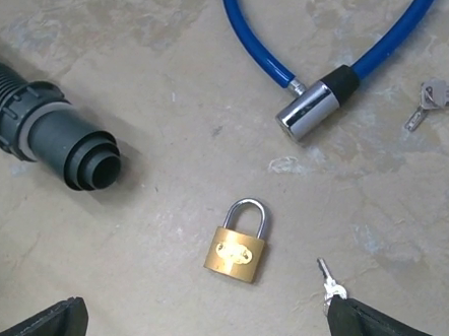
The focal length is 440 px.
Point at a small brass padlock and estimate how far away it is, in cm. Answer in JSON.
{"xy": [237, 248], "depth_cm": 30.7}
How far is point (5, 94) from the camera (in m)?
0.363
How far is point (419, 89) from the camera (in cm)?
30.7
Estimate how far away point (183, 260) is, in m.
0.331
